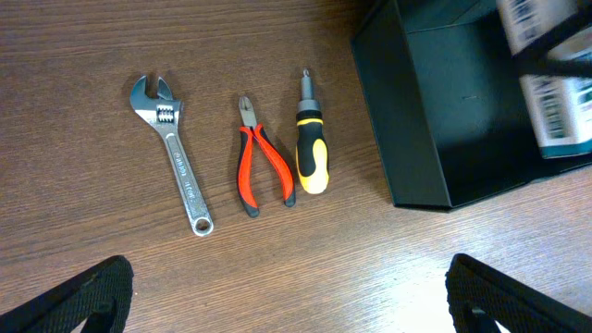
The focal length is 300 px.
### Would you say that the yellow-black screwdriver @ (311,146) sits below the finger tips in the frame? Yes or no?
no

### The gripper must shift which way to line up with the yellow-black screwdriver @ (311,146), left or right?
right

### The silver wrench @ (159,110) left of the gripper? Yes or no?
yes

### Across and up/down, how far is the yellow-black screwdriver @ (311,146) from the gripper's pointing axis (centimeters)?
right 1.3cm, then down 3.0cm

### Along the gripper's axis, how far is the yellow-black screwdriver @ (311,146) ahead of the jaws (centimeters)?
17.9cm

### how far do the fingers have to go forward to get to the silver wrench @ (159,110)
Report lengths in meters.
0.184m

